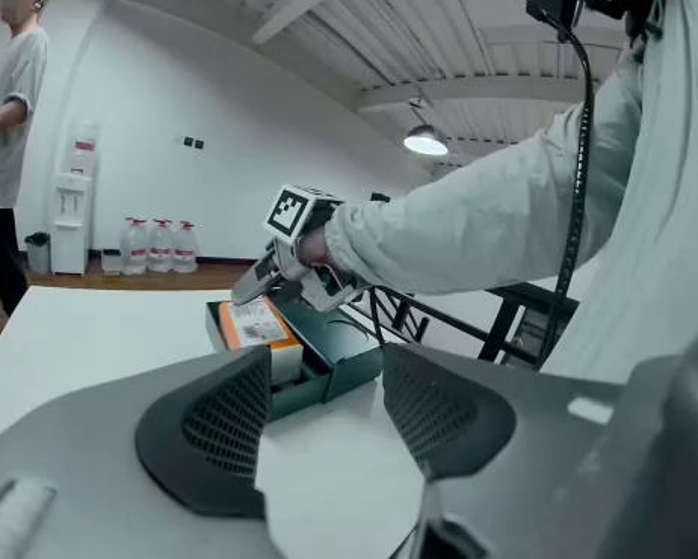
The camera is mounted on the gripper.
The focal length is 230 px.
The estimated depth of the spot at pixel <327, 231> from the camera is 257 mm.
The estimated depth of the spot at pixel <304, 194> from the camera is 262 mm.
The estimated depth of the spot at pixel <336, 301> from the camera is 260 mm.
The estimated depth of the spot at pixel <105, 210> from the camera is 1366 mm.
